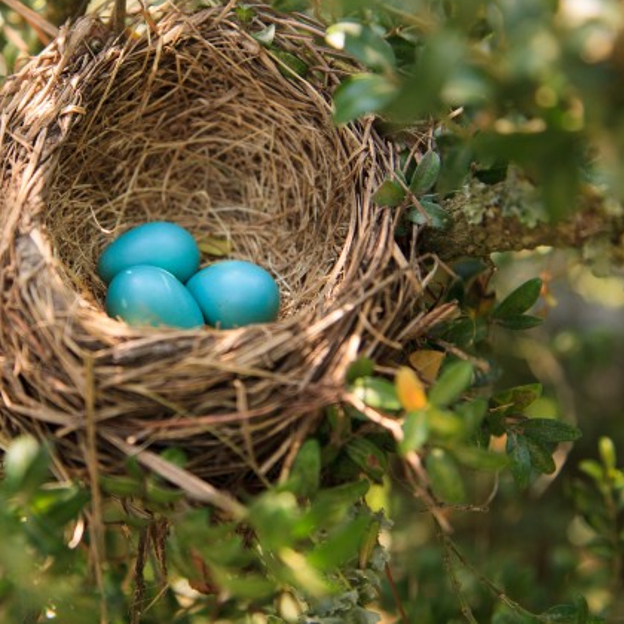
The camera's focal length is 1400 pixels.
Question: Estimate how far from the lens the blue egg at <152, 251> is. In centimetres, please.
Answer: Its depth is about 43.3cm.

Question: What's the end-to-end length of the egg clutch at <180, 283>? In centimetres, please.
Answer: Maybe 5.6cm.

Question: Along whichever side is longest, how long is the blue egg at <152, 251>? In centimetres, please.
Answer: Around 3.1cm, longest side.

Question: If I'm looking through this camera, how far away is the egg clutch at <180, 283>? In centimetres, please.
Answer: Estimated at 43.1cm.

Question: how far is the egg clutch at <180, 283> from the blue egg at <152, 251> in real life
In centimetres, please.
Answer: ~1.3cm

